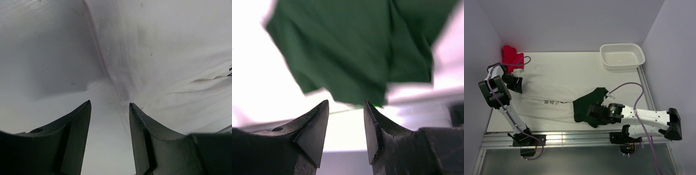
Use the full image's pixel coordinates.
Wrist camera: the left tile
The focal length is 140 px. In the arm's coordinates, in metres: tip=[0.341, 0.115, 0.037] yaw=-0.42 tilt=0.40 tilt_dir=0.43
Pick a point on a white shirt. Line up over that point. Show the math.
White shirt: at (163, 54)
Spot straight below the gripper: (104, 90)
Offset right in the image ≈ 0.069 m
Offset up in the image ≈ 0.040 m
Image right, in the arm's axes = (cos(yaw), sin(yaw)) = (cos(-0.42), sin(-0.42)) = (0.913, -0.408)
Image up, in the arm's axes = (-sin(yaw), cos(yaw)) = (0.408, 0.913)
Move = offset right × image right + offset up × image up = 0.069 × (0.913, -0.408) + 0.040 × (0.408, 0.913) = (0.079, 0.008) m
New position = tip + move = (0.341, 0.115) + (0.079, 0.008) = (0.420, 0.123) m
Length of the move = √(0.079² + 0.008²) = 0.079 m
Lined up to begin with (within 0.02 m)? 0.079 ≥ 0.02, so no
